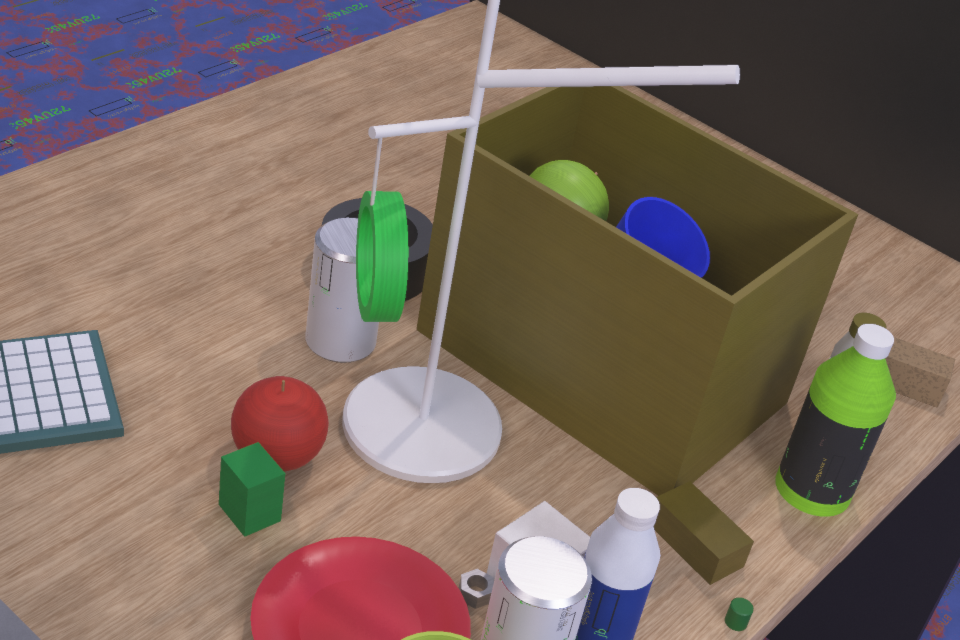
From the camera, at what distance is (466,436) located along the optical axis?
1256 mm

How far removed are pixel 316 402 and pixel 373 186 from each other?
22.0 cm

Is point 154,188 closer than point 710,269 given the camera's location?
No

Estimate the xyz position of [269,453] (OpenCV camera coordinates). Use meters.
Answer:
(-0.170, 0.108, 1.167)

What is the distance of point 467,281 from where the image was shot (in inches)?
51.41

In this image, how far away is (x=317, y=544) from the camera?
3.719ft

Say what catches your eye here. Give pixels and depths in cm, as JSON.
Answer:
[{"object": "block", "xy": [701, 533], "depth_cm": 118.1}, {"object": "can", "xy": [337, 297], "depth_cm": 127.7}]

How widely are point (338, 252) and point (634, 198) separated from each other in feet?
1.018

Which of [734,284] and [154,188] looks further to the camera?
[154,188]

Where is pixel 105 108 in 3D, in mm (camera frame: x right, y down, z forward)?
(-746, -421, 2882)

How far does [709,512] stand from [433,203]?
51.3 centimetres

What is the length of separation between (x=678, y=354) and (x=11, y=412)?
1.802ft

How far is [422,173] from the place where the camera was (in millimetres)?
1597

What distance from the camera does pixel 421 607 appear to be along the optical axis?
1110mm

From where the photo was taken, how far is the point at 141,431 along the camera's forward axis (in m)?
1.221

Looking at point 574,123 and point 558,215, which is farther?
point 574,123

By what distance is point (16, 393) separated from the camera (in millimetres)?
1210

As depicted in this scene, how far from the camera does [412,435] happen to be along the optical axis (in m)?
1.247
